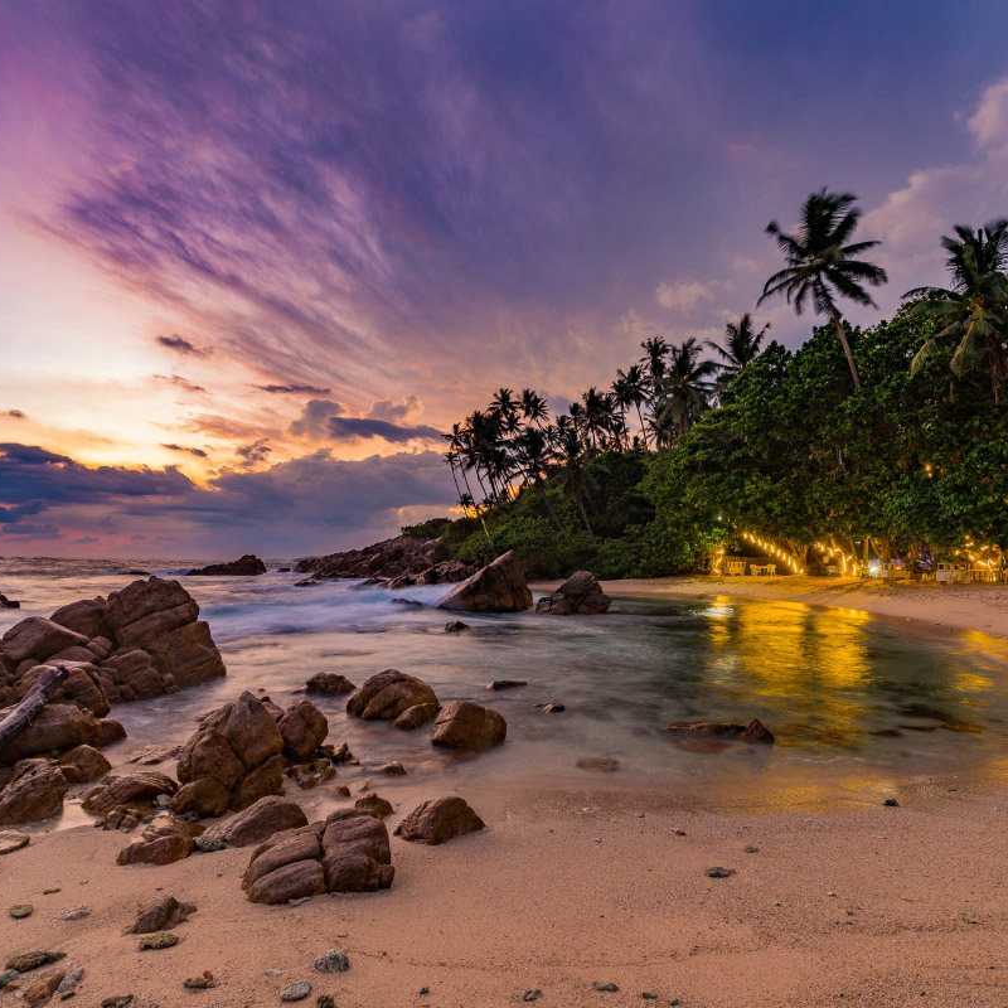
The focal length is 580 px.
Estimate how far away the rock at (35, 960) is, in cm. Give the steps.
Opposite edges: (5, 969), (61, 951)
True size ≈ 30.4 cm
Size in the image = √((61 − 5)² + (969 − 951)²) = 59 px
Distance from the camera = focal length × true size ÷ size in the image = 580 × 30.4 ÷ 59 = 298.8 cm
